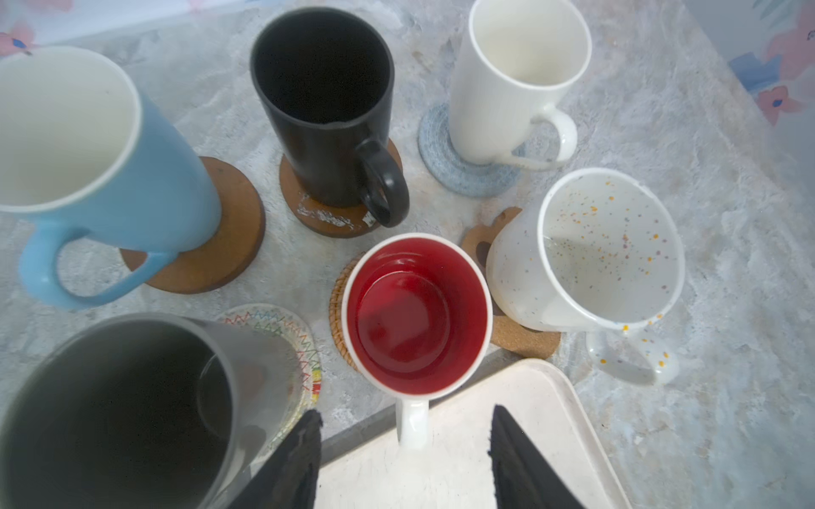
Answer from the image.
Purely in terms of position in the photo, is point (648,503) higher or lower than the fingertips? Point (648,503) is lower in the photo.
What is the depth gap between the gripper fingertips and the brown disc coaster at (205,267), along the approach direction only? The brown disc coaster at (205,267): 14.0 cm.
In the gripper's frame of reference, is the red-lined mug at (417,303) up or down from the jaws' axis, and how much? In the gripper's own frame, the vertical correction needed to align with the red-lined mug at (417,303) is 4.3 cm down.
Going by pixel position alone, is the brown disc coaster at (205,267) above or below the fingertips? In the camera image, the brown disc coaster at (205,267) is above the fingertips.
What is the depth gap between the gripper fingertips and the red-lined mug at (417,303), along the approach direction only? The red-lined mug at (417,303): 13.0 cm.
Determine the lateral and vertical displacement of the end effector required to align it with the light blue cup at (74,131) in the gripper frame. The in-plane displacement from the gripper axis to the light blue cup at (74,131) amounts to 18.6 cm left and 7.7 cm up.
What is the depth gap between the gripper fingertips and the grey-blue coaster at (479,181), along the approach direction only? The grey-blue coaster at (479,181): 21.2 cm.
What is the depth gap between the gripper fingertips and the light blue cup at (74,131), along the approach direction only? The light blue cup at (74,131): 12.0 cm.
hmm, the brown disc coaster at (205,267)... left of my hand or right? Going by the photo, left.
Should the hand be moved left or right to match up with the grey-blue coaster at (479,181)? For the grey-blue coaster at (479,181), it's right.
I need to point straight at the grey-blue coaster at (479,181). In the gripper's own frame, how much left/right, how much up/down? Move the gripper 7.8 cm right and 3.0 cm up.
